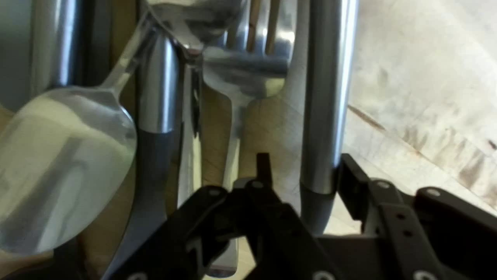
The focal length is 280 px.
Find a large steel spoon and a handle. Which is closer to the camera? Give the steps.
Large steel spoon: at (66, 163), depth ≈ 11.1 cm
Handle: at (325, 101), depth ≈ 14.0 cm
Comparison: 11.1 < 14.0
Closer: large steel spoon
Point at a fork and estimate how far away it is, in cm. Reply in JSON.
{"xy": [248, 73], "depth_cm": 13.6}
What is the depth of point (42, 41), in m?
0.116
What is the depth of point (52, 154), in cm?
10.8
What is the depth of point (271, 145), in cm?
17.6
